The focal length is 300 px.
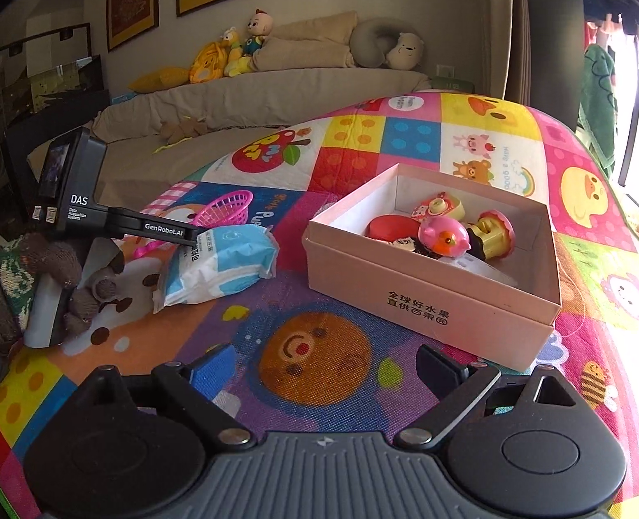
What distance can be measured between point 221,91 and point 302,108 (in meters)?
0.461

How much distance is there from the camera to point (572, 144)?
40.7cm

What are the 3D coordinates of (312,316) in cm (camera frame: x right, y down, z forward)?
(-0.6, 4.6, 24.6)

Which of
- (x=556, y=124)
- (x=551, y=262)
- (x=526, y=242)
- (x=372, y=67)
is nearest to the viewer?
(x=551, y=262)

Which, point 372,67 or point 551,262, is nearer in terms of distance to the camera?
point 551,262

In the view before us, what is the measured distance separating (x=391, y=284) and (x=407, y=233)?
121 mm

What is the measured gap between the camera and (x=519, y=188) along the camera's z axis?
40.9 cm

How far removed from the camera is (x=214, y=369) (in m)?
0.105

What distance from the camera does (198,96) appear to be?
4.412 feet

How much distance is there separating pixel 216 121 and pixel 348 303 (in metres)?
1.428

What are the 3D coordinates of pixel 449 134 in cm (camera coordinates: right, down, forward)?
(22.1, -21.7, 46.2)

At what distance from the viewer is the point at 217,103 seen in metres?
1.320

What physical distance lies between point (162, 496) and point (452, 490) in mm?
48

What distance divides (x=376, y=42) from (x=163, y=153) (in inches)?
39.00

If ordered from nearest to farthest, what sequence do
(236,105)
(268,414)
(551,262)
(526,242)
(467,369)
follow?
(467,369)
(268,414)
(551,262)
(526,242)
(236,105)

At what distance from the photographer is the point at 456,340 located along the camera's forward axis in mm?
205

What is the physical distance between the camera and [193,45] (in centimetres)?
140.1

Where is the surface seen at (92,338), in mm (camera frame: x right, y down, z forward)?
(-210, 70, 220)

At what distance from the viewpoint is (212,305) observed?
25.8cm

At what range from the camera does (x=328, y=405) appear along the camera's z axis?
0.591 feet

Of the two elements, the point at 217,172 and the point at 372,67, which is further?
the point at 372,67

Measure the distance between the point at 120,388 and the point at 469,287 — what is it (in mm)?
192

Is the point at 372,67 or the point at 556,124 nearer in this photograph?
the point at 556,124
